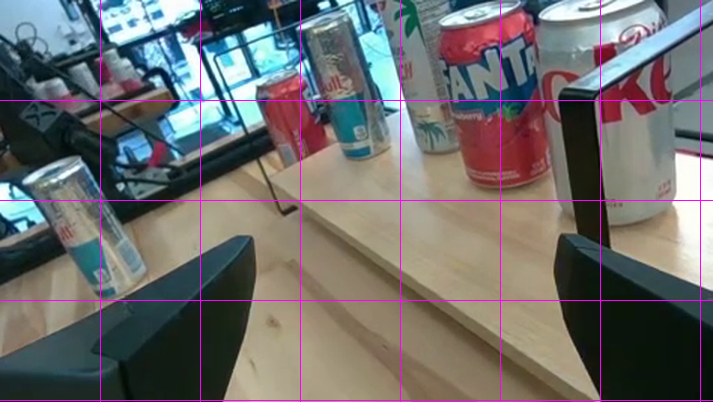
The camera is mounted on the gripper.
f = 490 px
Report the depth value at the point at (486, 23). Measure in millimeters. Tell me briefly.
It's roughly 308 mm from the lens.

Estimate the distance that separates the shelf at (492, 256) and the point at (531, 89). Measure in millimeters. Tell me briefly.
I'd say 116 mm.

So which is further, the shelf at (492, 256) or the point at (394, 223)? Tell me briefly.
My answer is the point at (394, 223).

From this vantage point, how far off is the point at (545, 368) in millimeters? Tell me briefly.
That's 222 mm.

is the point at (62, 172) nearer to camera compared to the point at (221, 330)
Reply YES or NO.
NO.

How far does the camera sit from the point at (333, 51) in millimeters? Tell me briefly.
The point at (333, 51) sits about 436 mm away.

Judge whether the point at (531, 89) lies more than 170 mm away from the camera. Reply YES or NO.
YES.

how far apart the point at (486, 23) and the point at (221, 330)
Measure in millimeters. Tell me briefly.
roughly 279 mm

